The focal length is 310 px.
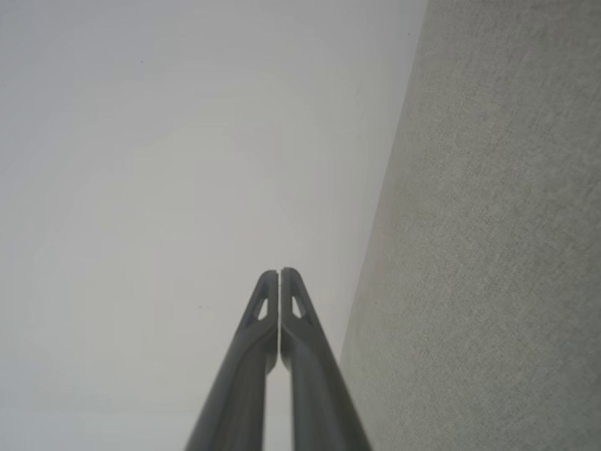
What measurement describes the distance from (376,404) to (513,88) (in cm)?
34.3

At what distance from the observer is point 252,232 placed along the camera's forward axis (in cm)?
55.4

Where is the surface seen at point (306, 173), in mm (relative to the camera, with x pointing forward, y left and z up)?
(518, -9, 86)

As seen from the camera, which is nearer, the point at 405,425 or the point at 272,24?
the point at 405,425

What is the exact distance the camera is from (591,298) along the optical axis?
13.7 centimetres

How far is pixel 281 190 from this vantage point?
1.730 ft

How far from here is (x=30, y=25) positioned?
35.9 centimetres

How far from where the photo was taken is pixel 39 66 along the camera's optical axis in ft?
1.256

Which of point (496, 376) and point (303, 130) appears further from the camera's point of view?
point (303, 130)

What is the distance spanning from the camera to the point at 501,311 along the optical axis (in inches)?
7.29

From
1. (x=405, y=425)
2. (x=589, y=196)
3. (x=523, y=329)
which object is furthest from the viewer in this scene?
(x=405, y=425)

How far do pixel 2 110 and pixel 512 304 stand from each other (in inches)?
25.00

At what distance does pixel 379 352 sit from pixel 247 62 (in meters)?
0.420

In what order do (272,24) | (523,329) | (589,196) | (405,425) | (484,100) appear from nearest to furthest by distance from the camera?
(589,196), (523,329), (484,100), (405,425), (272,24)

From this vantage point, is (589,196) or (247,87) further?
(247,87)

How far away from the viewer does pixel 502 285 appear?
18.6 centimetres

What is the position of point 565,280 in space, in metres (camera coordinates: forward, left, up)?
(0.148, -0.121, -0.025)

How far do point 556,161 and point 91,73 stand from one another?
20.21 inches

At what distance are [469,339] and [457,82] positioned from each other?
18.6 cm

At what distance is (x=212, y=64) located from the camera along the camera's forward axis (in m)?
0.428

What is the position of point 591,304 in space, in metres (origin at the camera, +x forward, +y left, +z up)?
(0.137, -0.123, -0.034)

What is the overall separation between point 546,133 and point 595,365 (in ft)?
0.355

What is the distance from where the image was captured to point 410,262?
298mm
